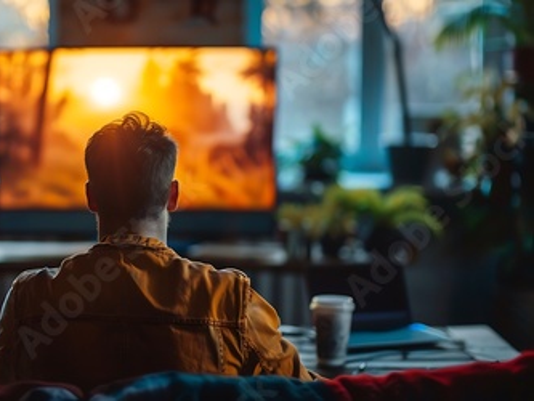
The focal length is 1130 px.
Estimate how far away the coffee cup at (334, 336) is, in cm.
240.2
